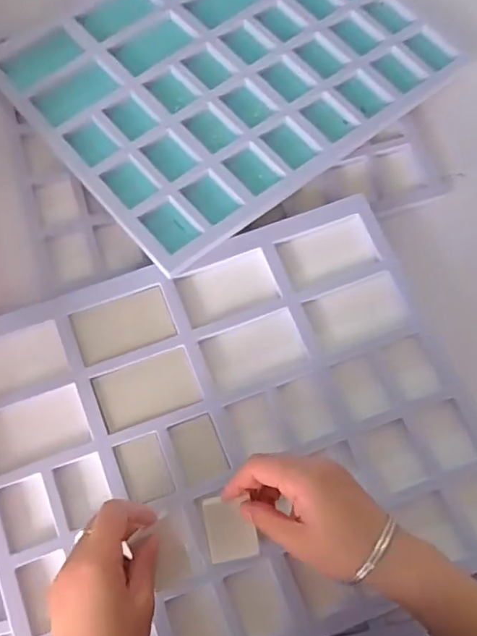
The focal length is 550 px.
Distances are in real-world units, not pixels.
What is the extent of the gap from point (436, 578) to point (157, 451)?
0.231 m

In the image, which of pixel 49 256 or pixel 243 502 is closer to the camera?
pixel 243 502

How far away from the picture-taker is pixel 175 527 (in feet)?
1.433

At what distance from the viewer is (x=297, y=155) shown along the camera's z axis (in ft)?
1.871

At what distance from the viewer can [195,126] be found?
570 millimetres

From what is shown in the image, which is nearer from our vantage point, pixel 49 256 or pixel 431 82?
pixel 49 256

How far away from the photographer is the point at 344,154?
0.582m

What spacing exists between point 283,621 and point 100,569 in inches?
6.34

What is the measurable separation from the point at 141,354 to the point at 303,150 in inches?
10.48

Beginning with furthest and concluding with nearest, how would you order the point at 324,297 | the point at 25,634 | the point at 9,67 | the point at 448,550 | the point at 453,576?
the point at 9,67
the point at 324,297
the point at 448,550
the point at 25,634
the point at 453,576

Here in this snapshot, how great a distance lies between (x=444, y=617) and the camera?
1.162ft

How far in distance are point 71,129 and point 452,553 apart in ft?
1.738

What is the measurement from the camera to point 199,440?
1.530 feet

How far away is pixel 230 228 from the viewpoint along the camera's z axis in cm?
52.5

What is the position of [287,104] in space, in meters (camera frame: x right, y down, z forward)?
(0.049, -0.219, 0.590)

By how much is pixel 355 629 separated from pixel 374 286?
295 millimetres

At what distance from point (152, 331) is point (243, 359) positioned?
87 millimetres

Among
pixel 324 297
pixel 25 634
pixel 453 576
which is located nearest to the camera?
pixel 453 576

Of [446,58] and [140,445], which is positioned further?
[446,58]

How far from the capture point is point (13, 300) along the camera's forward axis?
0.516 metres

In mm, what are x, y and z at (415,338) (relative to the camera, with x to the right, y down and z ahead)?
(160, 20, 515)

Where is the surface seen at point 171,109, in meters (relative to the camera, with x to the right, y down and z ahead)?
(-0.071, -0.214, 0.579)

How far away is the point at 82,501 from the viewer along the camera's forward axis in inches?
17.57
